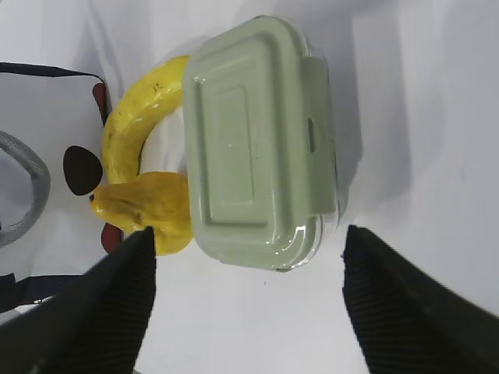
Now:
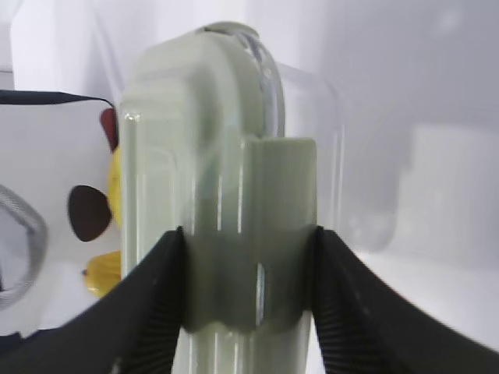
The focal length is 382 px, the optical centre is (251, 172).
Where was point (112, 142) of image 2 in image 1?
[103, 111]
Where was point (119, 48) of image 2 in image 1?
[112, 31]
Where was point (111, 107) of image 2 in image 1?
[102, 82]
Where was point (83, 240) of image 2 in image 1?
[76, 194]
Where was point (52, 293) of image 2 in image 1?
[47, 239]
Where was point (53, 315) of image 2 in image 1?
[46, 259]
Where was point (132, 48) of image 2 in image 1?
[126, 30]
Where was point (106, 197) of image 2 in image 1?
[97, 158]
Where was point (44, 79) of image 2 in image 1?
hidden
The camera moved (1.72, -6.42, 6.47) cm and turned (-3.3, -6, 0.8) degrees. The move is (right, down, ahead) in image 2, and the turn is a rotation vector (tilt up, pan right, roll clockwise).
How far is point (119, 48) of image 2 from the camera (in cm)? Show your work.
Same point in image 1: (112, 31)
Lens distortion: small
With the camera's turn undone = (112, 31) rotated by (3.3, 6, -0.8) degrees = (151, 12)
Disparity in y = 12 − 48 = -36 px
Pixels from centre = 12 − 172 = -160 px
Depth = (focal length × move down − pixels from centre × move ahead) / disparity = (382 × (-6.42) − (-160) × 6.47) / (-36) = (-2452.44 − (-1035.2)) / (-36) = -1417.24 / (-36) = 39.4 cm
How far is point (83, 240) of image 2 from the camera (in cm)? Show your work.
Same point in image 1: (76, 194)
Lens distortion: small
With the camera's turn undone = (76, 194) rotated by (3.3, 6, -0.8) degrees = (123, 174)
Disparity in y = 174 − 240 = -66 px
Pixels from centre = 174 − 172 = 2 px
Depth = (focal length × move down − pixels from centre × move ahead) / disparity = (382 × (-6.42) − 2 × 6.47) / (-66) = (-2452.44 − 12.94) / (-66) = -2465.38 / (-66) = 37.4 cm
